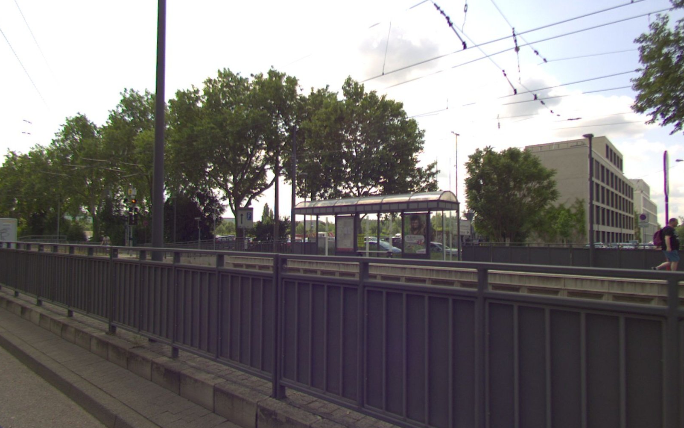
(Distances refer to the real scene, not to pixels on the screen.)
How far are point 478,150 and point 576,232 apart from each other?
98.8 feet

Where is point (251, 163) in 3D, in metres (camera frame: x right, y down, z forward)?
(-9.20, -4.99, 43.19)

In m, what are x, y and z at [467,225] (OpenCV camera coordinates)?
(8.22, 0.72, 28.12)

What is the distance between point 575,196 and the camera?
6012 cm

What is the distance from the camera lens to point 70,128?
65011 millimetres

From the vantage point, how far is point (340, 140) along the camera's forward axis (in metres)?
30.8

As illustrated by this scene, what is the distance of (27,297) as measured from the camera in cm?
674

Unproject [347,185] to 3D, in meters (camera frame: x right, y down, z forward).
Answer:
(0.38, -2.10, 32.34)

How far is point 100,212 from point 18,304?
6917cm

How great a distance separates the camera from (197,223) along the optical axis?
47415mm

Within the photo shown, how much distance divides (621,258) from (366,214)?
1057 centimetres

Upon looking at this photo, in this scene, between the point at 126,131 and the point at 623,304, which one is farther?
the point at 126,131

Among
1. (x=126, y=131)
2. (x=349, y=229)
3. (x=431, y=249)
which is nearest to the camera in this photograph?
(x=431, y=249)

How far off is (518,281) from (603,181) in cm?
6978

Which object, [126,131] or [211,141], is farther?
[126,131]

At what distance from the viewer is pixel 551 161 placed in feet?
204

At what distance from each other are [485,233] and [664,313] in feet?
100

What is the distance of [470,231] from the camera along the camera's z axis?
27.9 meters

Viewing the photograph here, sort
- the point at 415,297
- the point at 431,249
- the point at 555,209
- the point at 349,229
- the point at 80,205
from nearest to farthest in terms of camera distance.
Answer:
1. the point at 415,297
2. the point at 431,249
3. the point at 349,229
4. the point at 555,209
5. the point at 80,205

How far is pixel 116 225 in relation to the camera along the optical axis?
2315 inches

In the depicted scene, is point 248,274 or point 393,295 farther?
point 248,274

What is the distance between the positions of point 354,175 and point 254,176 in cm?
1507

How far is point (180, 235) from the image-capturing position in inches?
1904
